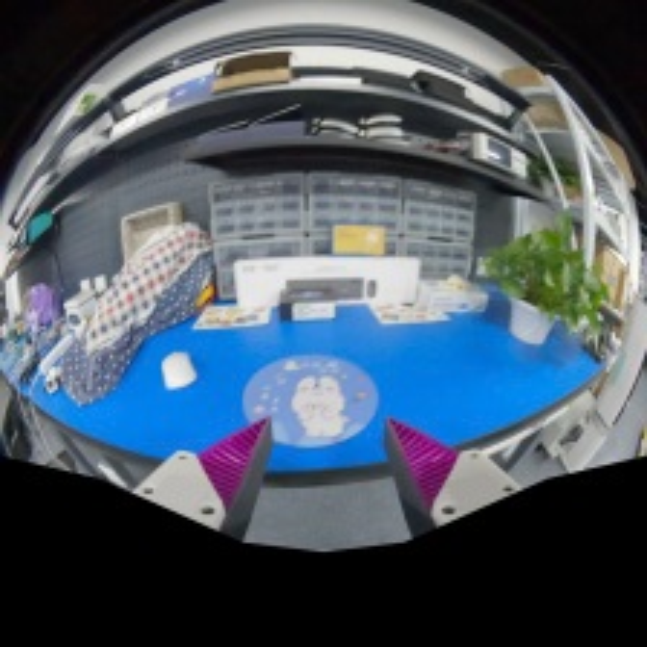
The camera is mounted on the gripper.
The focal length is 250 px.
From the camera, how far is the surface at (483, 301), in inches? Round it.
27 inches
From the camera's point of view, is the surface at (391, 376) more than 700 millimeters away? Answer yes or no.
no
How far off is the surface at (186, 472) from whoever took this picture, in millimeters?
79 millimeters
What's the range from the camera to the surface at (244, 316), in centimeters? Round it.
67 centimeters
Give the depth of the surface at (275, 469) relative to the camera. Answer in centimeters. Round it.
27 centimeters
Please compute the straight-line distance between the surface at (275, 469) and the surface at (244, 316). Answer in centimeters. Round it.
47 centimeters
